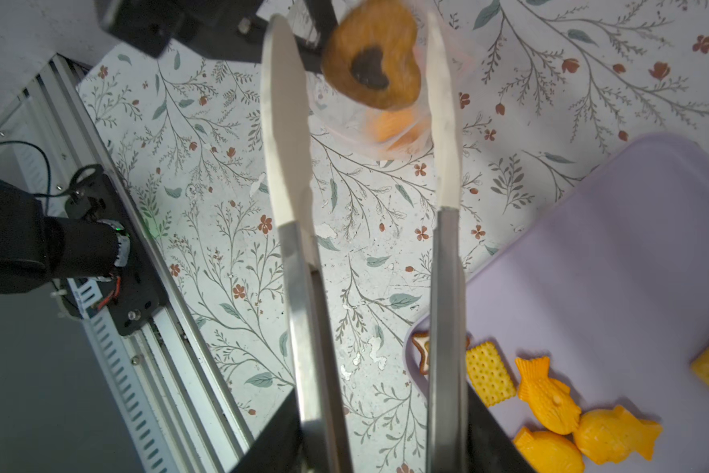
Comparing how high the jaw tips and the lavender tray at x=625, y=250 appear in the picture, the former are lower.
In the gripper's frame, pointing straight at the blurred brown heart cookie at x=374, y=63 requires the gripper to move up.
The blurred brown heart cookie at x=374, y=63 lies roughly 14 centimeters from the fingertips.
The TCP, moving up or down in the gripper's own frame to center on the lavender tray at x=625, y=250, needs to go 3 centimeters down.
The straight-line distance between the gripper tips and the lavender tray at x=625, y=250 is 26 centimeters.
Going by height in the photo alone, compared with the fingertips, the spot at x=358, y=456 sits lower.
